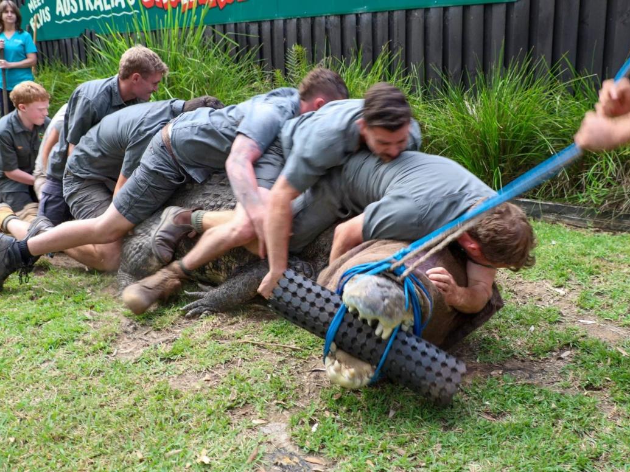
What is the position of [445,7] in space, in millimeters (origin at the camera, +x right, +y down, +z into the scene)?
(1321, -2318, 6542)

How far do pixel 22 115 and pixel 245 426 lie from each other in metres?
4.29

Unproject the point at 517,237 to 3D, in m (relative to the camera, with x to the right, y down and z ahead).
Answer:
(0.88, 0.01, 2.80)

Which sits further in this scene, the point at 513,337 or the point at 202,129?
the point at 202,129

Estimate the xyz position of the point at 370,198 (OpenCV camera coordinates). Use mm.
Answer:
(281, -190, 3275)

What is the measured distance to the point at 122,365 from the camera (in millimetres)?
3230

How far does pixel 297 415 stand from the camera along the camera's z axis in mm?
2733

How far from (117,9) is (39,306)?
699 cm

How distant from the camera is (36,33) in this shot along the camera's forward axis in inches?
422

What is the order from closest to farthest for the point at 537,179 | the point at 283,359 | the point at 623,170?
the point at 537,179, the point at 283,359, the point at 623,170

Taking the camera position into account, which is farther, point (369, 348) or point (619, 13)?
point (619, 13)

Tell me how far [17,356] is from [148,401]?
3.16 ft

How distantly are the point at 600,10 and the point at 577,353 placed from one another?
377 centimetres

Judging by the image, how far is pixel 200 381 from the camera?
305 centimetres

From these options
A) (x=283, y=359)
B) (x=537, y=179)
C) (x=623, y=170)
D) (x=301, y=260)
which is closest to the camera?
(x=537, y=179)

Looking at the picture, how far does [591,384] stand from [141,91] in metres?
3.80

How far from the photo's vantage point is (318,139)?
3.20 metres

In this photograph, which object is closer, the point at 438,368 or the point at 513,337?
the point at 438,368

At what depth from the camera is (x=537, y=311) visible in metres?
3.66

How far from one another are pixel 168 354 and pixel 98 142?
2.07 m

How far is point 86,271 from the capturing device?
4793 mm

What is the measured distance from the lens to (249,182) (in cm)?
363

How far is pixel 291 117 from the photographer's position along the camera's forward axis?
4.02 meters
